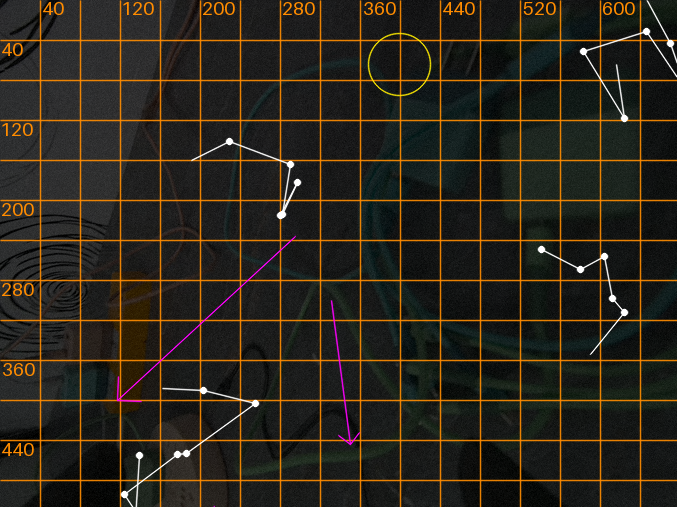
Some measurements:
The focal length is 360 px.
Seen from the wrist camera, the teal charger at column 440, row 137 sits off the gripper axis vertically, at 5.7 cm up.
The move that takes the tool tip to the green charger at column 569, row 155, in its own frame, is 10.1 cm right, 5.9 cm up and 6.5 cm forward.
